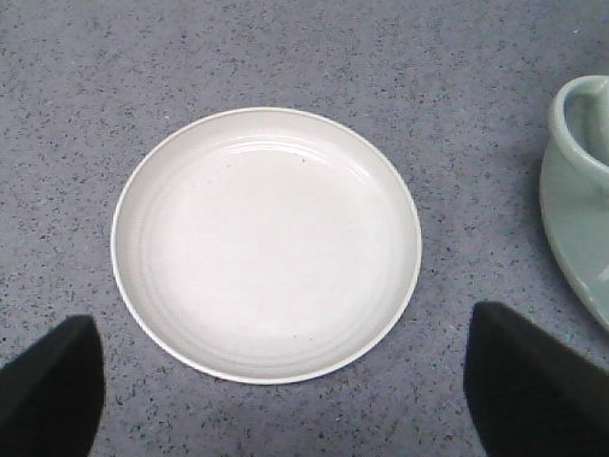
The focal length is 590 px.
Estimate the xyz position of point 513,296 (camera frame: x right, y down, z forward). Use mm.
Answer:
(136, 44, 402)

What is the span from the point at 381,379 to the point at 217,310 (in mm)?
107

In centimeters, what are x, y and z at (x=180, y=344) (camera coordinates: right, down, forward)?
(-7.2, 6.7, 34.8)

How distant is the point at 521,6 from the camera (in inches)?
21.23

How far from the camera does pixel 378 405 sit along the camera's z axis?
0.360m

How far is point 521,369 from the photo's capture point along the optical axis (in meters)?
0.100

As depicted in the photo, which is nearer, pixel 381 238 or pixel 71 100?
pixel 381 238

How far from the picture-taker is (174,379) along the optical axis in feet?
1.174

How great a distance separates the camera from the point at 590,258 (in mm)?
355

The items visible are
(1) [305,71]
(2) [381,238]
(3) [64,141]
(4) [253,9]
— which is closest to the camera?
(2) [381,238]

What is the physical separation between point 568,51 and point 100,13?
0.399 metres

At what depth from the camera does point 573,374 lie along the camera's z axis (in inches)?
3.65

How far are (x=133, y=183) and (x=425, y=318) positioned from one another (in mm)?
207

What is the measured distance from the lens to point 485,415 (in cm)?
11.7

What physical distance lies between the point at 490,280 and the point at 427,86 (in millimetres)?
172

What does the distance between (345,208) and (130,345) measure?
165mm

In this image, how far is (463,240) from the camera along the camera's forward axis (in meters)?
0.419

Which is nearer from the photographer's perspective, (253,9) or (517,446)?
(517,446)

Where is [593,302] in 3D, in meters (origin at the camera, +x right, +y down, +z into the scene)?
(0.169, 0.043, 0.363)

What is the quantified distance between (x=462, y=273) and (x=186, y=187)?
0.638 feet

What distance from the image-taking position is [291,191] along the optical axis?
0.416 meters

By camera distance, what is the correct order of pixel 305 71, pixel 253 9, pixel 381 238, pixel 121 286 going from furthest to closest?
pixel 253 9
pixel 305 71
pixel 381 238
pixel 121 286
